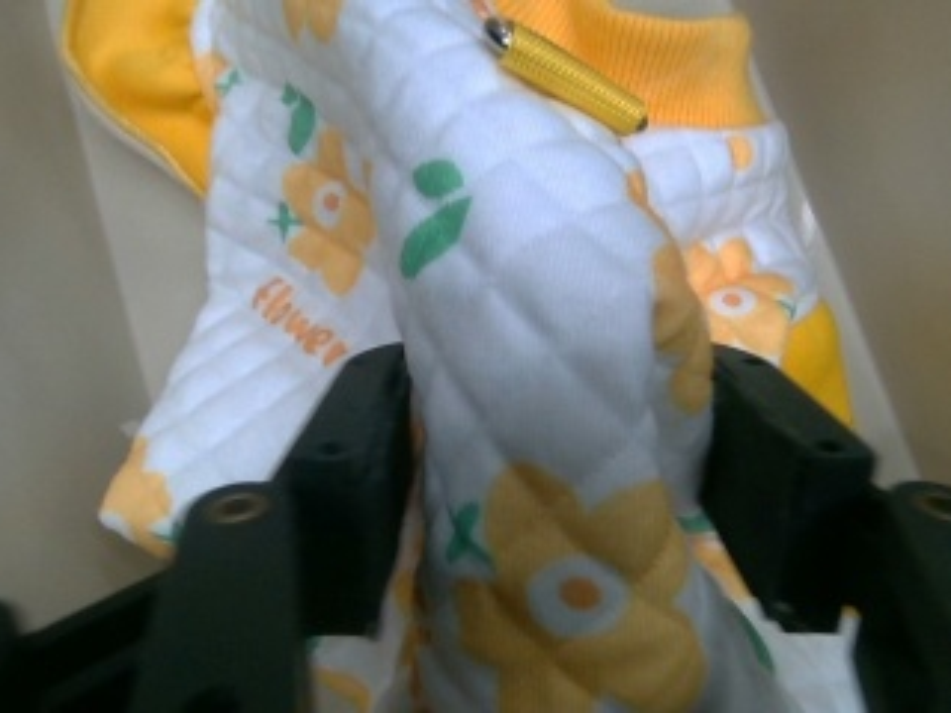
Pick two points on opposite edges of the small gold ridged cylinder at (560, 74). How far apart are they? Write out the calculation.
Physical span ≈ 2.0 cm
Opposite edges: (509, 43), (643, 126)
Span in pixels = √((643 - 509)² + (126 - 43)²) = 158 px
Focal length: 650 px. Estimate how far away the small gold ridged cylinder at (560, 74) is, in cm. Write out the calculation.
Distance = focal length × physical span / span in pixels = 650 × 2.0 / 158 = 8.2 cm
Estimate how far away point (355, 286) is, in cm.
12.4
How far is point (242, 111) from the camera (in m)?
0.138
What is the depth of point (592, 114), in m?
0.081
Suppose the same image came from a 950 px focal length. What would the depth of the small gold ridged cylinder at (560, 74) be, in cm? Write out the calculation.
Distance = focal length × physical span / span in pixels = 950 × 2.0 / 158 = 12.0 cm
